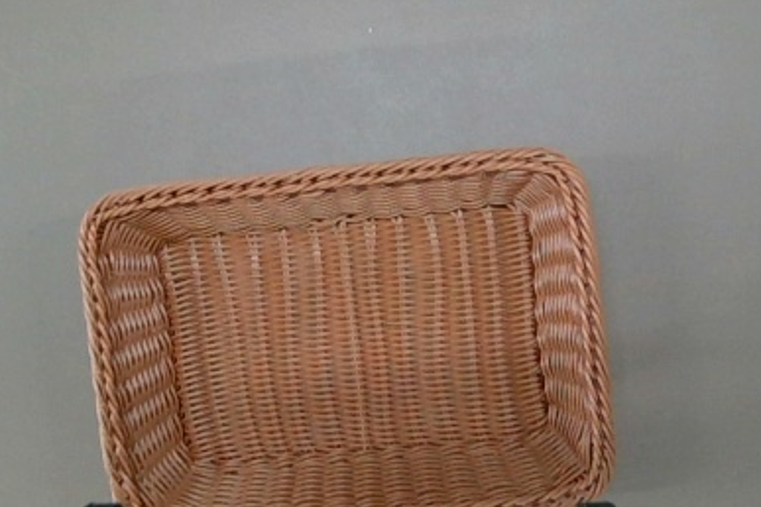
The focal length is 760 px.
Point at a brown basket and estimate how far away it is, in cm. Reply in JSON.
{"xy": [352, 346], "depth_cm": 55.2}
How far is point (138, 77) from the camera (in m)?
0.55
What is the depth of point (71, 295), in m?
0.56
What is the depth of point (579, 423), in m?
0.51
